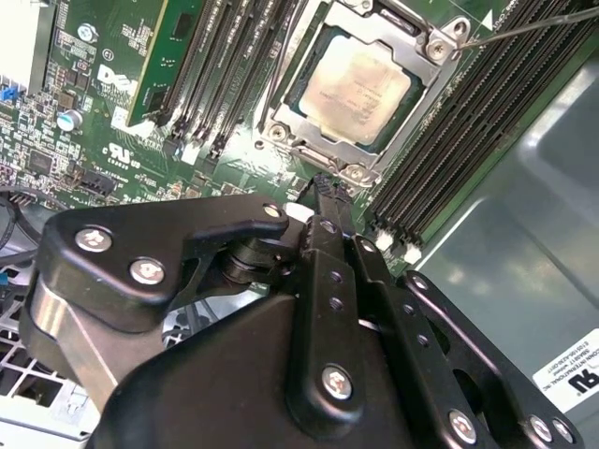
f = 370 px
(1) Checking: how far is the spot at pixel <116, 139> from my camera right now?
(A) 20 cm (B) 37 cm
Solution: (A) 20 cm
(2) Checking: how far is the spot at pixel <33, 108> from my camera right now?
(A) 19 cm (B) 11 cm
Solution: (A) 19 cm
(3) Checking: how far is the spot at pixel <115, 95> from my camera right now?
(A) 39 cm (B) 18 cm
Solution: (B) 18 cm
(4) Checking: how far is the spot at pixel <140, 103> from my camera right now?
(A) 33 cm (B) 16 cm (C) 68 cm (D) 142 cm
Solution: (B) 16 cm
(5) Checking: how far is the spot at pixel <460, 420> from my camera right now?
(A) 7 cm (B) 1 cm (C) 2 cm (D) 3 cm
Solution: (A) 7 cm
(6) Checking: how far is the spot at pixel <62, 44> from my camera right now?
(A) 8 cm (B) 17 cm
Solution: (B) 17 cm
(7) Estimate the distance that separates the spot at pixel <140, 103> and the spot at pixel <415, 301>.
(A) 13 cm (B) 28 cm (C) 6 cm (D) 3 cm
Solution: (A) 13 cm
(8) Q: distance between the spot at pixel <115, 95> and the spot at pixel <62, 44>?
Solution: 3 cm
